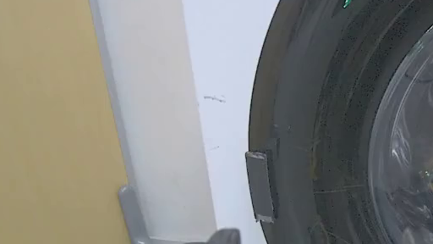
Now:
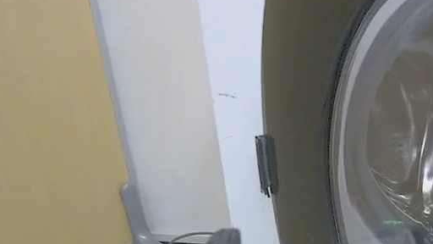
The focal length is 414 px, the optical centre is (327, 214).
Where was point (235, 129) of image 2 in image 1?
[224, 138]
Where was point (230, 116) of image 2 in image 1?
[218, 122]
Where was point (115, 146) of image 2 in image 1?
[113, 146]
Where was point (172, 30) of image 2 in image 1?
[174, 25]
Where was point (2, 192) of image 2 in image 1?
out of view
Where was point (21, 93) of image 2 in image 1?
[10, 90]
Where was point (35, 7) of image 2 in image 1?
out of view
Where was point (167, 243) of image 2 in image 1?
out of view
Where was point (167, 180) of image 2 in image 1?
[167, 183]
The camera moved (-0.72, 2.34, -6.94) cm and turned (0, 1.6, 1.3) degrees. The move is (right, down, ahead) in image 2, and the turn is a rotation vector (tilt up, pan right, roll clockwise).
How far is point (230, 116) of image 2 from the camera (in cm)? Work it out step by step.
Match in image 1: (218, 122)
Lens distortion: small
Corrected for the turn = (218, 122) rotated by (0, -1.6, -1.3) degrees = (203, 124)
Disparity in x = 203 − 230 = -27 px
Pixels from centre = 203 − 327 = -124 px
Depth = (focal length × move right − pixels from centre × move ahead) / disparity = (414 × (-0.72) − (-124) × (-6.94)) / (-27) = (-298.08 − 860.56) / (-27) = -1158.64 / (-27) = 42.9 cm
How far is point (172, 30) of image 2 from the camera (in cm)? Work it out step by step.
Match in image 1: (174, 25)
Lens distortion: small
Corrected for the turn = (174, 25) rotated by (0, -1.6, -1.3) degrees = (156, 27)
Disparity in x = 156 − 172 = -16 px
Pixels from centre = 156 − 327 = -171 px
Depth = (focal length × move right − pixels from centre × move ahead) / disparity = (414 × (-0.72) − (-171) × (-6.94)) / (-16) = (-298.08 − 1186.74) / (-16) = -1484.82 / (-16) = 92.8 cm
